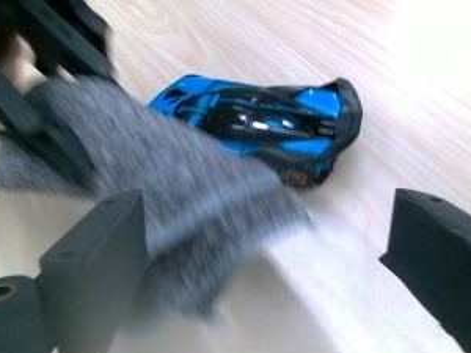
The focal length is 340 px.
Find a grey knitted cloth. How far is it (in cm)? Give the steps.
Pixel: (151, 149)
Edge pixels: (39, 86), (230, 272)
Size in pixels = √((230 − 39)² + (272 − 86)²) = 267 px
Real size ≈ 12.2 cm
Distance = focal length × real size ÷ size in pixels = 340 × 12.2 ÷ 267 = 15.5 cm
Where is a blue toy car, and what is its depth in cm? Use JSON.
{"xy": [291, 126], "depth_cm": 20.7}
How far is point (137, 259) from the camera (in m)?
0.088
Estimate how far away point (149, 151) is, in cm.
15.5
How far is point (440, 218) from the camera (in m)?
0.077
